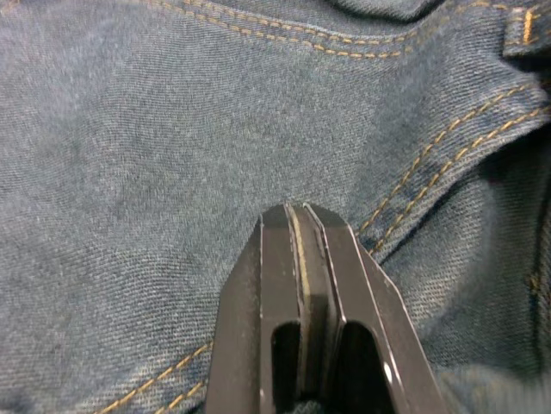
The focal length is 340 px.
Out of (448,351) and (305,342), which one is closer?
(305,342)

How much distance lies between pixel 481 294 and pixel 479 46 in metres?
0.07

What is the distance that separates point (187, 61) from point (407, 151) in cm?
8.1

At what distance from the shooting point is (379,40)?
0.372 feet

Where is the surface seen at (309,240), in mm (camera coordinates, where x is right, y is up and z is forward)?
(7, -7, 69)

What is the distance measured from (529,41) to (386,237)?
6.3cm

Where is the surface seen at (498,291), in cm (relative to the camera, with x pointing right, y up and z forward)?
(5.5, -2.1, 8.1)

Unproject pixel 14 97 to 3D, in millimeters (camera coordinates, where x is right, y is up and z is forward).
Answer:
(-90, 37, 116)

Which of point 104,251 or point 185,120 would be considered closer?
point 104,251

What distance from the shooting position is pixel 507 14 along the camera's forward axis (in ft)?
0.30

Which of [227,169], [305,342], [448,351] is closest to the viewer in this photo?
[305,342]

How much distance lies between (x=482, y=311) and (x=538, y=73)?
0.201ft

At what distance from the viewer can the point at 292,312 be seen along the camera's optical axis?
0.06 meters

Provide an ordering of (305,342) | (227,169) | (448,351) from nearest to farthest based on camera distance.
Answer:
(305,342)
(448,351)
(227,169)

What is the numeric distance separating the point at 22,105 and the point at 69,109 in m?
0.02

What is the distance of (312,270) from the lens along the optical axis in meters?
0.06

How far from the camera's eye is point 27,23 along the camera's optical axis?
13.0 centimetres

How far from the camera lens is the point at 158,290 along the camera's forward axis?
0.270 feet

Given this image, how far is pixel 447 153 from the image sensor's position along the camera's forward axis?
82mm

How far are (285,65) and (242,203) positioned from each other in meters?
0.05

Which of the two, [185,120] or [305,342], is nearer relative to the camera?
[305,342]

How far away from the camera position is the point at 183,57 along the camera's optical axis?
119mm

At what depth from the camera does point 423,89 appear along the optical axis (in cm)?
9.4
